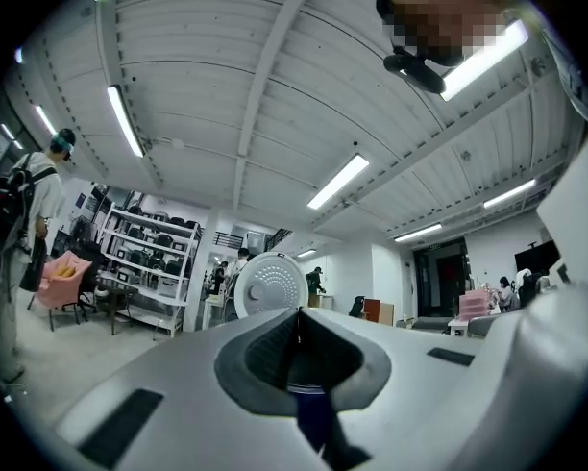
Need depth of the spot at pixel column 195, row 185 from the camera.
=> ~267cm
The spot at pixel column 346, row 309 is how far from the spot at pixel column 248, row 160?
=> ~395cm
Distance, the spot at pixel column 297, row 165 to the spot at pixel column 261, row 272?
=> ~206cm
